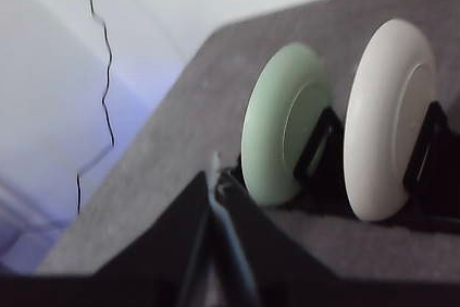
**Estimate the left/right move needed to align the gripper with the plate @ x=393, y=93. Answer in millimeters. Just the number. Count right as positive.**
152

**From this vantage point, how far off is the plate @ x=393, y=93 in millimeters? Just the number.**
417

